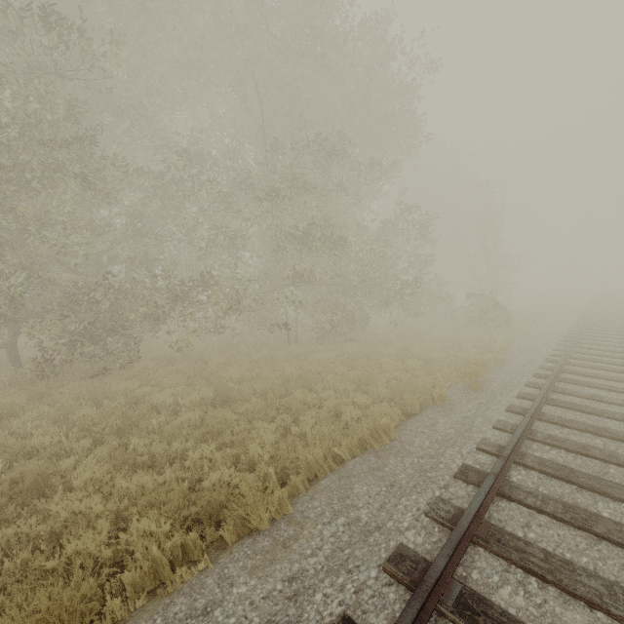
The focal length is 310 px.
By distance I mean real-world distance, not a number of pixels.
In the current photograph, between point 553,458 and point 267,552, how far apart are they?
467 cm

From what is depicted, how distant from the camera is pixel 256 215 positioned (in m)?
12.4

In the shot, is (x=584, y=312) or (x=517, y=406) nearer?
(x=517, y=406)

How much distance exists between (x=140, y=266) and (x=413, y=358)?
12.3 metres

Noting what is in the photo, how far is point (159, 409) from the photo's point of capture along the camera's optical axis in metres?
8.06

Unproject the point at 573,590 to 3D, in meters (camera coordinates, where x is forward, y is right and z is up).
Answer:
(2.93, 2.46, -2.62)

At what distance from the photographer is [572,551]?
340cm

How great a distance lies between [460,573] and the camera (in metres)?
3.17

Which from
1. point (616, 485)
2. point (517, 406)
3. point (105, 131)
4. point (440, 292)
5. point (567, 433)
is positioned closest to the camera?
point (616, 485)

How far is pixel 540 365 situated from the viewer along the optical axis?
9.74 meters

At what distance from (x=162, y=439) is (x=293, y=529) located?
4079mm

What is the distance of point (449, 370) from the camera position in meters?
11.0

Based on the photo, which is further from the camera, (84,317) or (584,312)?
(584,312)

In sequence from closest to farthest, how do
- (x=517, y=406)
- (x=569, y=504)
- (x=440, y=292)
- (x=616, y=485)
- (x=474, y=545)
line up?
(x=474, y=545), (x=569, y=504), (x=616, y=485), (x=517, y=406), (x=440, y=292)

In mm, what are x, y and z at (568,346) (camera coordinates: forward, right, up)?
(11273, 9283, -1251)

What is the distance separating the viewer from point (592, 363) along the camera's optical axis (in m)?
10.1

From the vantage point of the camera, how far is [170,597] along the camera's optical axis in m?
3.21

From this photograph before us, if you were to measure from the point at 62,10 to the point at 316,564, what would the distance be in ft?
52.0

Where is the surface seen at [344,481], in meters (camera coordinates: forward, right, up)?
(4.81, 0.50, -2.61)

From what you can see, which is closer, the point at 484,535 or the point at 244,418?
the point at 484,535

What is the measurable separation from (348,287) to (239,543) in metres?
13.3

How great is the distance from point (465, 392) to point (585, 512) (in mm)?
4412
